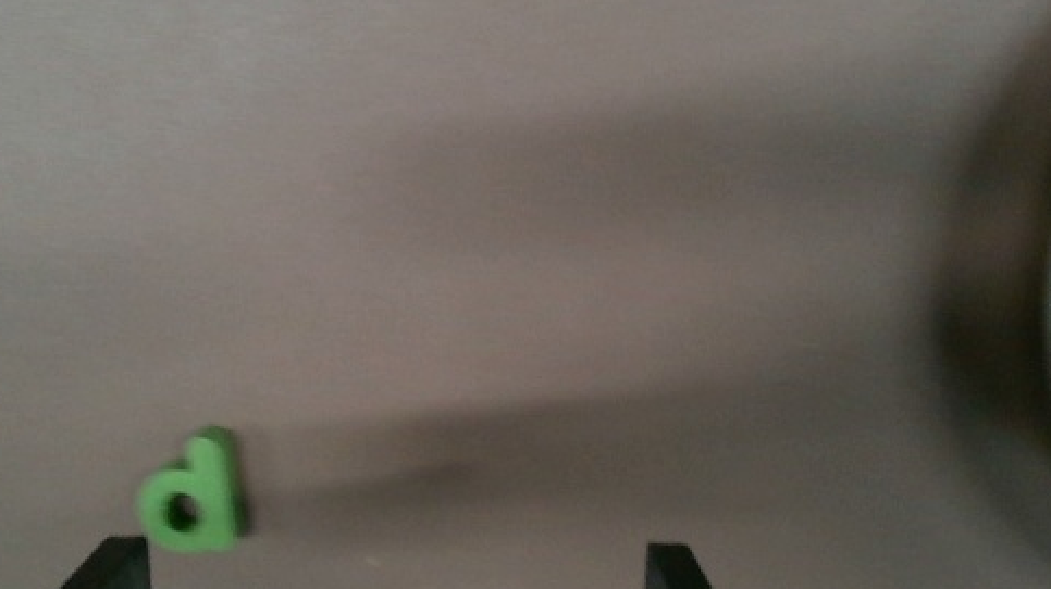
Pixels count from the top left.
Q: narrower than 5 cm, the green p-like letter?
[1] No
[2] Yes
A: 2
Q: Depth estimate for the green p-like letter, please.
[1] 40.9 cm
[2] 6.8 cm
[3] 12.4 cm
[4] 22.5 cm
A: 4
